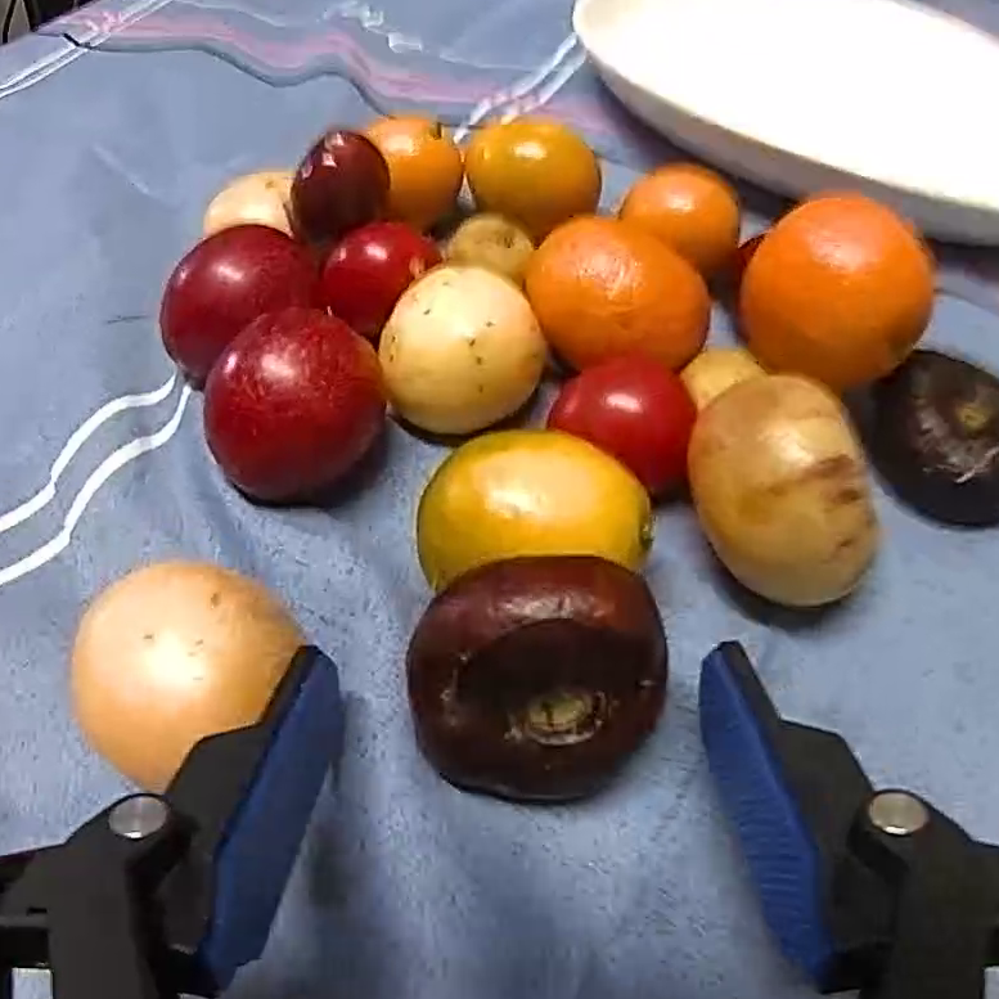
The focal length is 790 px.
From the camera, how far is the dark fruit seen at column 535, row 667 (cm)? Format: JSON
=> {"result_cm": 10.7}
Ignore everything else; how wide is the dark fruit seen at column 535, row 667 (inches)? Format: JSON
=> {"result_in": 1.5}
